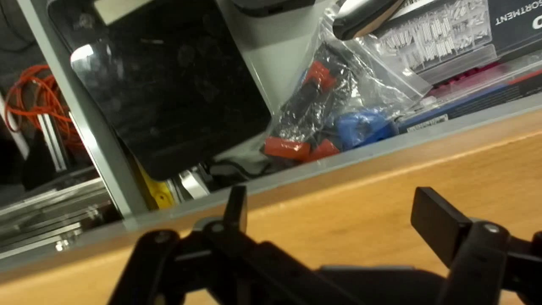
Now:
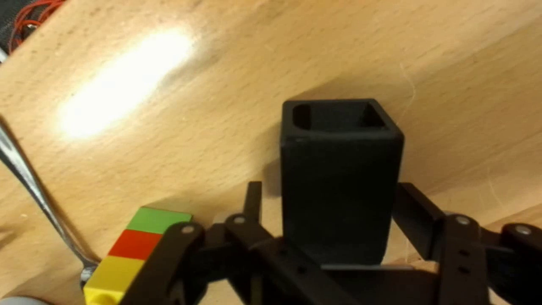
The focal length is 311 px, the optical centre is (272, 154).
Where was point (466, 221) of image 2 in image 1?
on the gripper
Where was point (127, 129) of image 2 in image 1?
out of view
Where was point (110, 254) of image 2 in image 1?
out of view
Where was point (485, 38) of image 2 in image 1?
out of view
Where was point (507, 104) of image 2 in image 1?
out of view
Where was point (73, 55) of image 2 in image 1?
[45, 294]
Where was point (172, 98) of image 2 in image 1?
out of view
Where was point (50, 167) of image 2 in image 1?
out of view
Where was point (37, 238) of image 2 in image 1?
out of view
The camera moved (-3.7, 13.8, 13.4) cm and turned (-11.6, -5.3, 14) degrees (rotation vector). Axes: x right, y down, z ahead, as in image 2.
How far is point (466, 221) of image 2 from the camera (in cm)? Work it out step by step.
In image 1: it moves with the camera, so can't triangulate
Depth: about 12.0 cm
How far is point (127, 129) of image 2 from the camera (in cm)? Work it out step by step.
In image 1: out of view, so can't triangulate
Depth: about 15.8 cm
